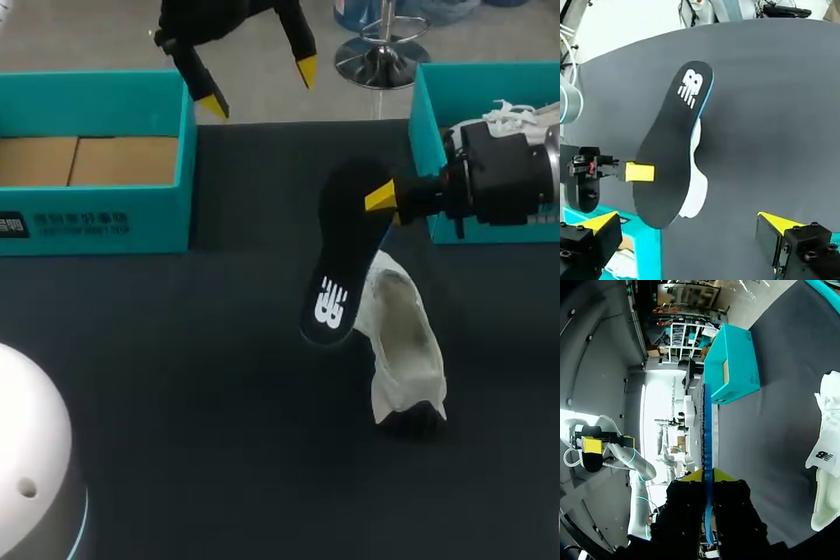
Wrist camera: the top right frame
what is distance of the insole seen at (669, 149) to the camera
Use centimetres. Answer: Roughly 26cm
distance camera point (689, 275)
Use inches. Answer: Roughly 20in
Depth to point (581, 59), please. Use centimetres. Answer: Roughly 192cm
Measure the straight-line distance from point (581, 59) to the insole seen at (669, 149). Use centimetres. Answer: Roughly 245cm
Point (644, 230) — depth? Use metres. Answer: Roughly 0.49m
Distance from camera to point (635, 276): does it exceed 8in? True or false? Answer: True
